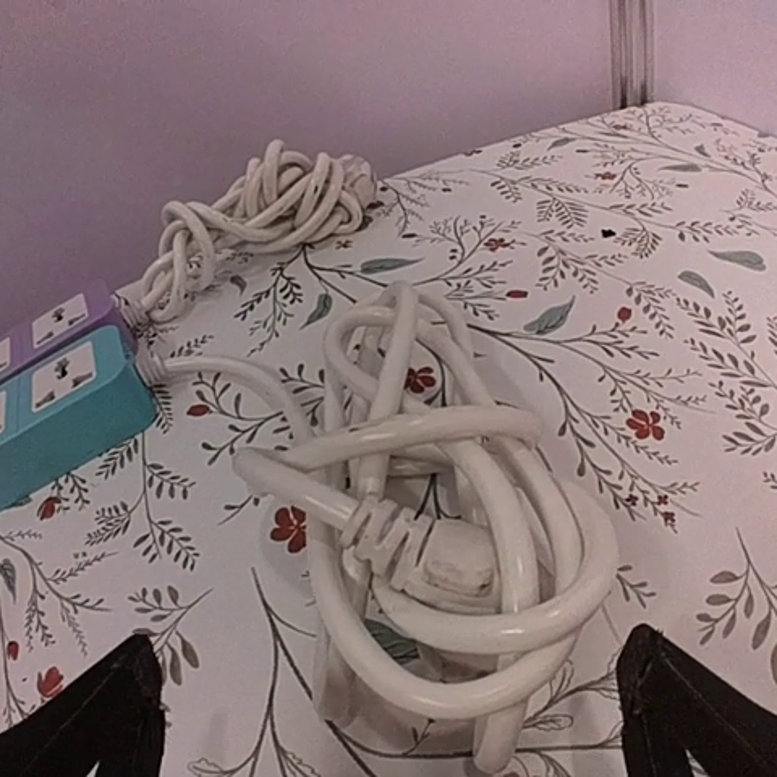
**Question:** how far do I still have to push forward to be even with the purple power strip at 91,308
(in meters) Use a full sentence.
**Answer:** Ignoring sideways offset, the purple power strip at 91,308 is ahead of the fingertips along the gripper's pointing direction by 0.19 meters.

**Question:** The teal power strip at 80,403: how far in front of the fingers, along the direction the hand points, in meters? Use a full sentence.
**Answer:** In the gripper's forward direction, the gap from the tips to the teal power strip at 80,403 measures 0.12 meters.

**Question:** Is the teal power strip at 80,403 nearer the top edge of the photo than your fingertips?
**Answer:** Yes.

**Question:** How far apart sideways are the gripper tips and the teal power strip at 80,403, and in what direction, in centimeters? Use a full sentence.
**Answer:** Taken left-right from the claw, the teal power strip at 80,403 is located 12 centimeters to the left.

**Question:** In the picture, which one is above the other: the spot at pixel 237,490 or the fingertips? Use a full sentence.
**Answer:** The spot at pixel 237,490 appears above the fingertips in the picture.

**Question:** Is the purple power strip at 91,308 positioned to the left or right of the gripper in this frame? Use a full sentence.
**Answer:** Compared with the jaws, the purple power strip at 91,308 is off to the left.

